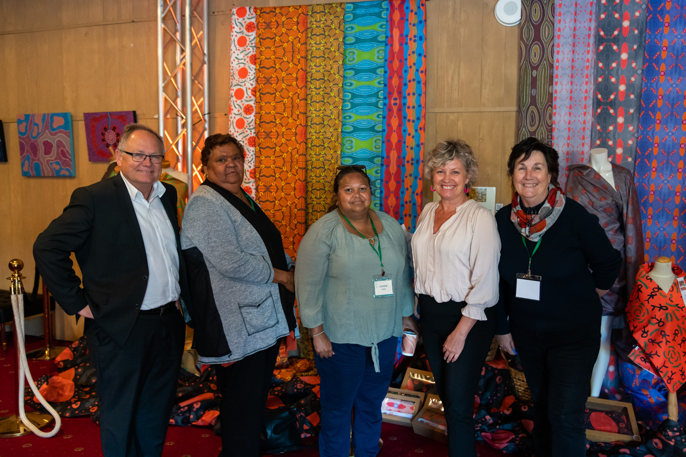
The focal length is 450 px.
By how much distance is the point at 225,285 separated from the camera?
217 centimetres

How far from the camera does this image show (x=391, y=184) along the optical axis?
3.94 m

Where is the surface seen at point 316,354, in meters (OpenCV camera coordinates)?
(-0.14, 0.65, 2.33)

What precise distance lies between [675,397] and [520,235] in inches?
70.6

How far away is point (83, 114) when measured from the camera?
4.89 meters

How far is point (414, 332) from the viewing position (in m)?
2.56

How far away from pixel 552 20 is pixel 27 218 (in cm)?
571

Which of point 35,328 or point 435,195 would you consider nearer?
point 435,195

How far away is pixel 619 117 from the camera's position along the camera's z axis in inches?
136

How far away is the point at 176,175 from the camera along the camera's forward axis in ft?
13.1

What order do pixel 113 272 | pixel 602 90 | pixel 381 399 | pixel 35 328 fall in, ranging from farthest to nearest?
1. pixel 35 328
2. pixel 602 90
3. pixel 381 399
4. pixel 113 272

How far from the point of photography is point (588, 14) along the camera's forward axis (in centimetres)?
347

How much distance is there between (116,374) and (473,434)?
170cm

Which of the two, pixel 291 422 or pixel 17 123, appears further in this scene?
pixel 17 123

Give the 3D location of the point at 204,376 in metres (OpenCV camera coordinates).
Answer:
(-1.08, 1.16, 3.53)

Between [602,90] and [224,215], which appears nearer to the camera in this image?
[224,215]

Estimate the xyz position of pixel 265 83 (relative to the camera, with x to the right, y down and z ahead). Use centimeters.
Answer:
(-71, -133, 413)

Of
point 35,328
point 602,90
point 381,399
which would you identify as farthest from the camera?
point 35,328

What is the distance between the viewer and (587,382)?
81.7 inches

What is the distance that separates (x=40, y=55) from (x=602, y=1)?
18.1 feet

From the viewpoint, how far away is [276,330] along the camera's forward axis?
2312mm

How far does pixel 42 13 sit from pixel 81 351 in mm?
3685

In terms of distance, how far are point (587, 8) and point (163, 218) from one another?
136 inches
